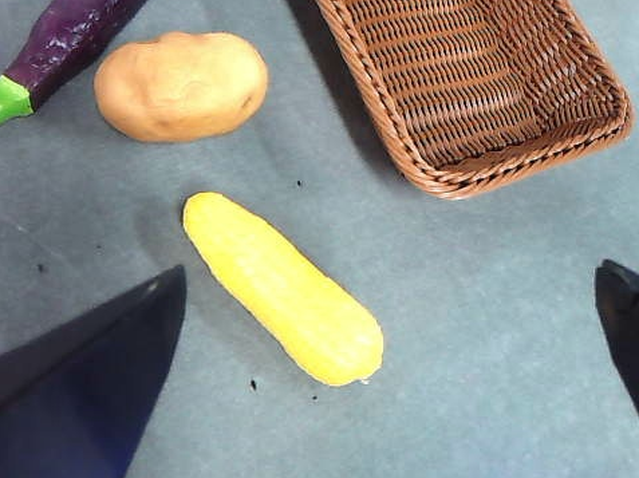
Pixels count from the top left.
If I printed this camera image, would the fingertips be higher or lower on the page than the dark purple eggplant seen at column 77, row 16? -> lower
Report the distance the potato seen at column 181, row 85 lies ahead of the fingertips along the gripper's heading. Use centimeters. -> 20.9 cm
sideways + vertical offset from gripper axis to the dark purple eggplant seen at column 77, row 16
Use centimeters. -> 18.1 cm to the left; 2.6 cm up
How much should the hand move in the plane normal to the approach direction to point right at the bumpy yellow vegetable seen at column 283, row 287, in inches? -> 2.2 in to the left; 3.9 in down
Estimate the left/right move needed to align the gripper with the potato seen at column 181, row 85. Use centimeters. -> 11.5 cm to the left
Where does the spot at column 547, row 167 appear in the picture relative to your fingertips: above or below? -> above
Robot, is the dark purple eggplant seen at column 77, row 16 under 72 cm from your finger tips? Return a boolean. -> true
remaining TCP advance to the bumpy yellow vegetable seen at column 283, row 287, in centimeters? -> 15.7 cm
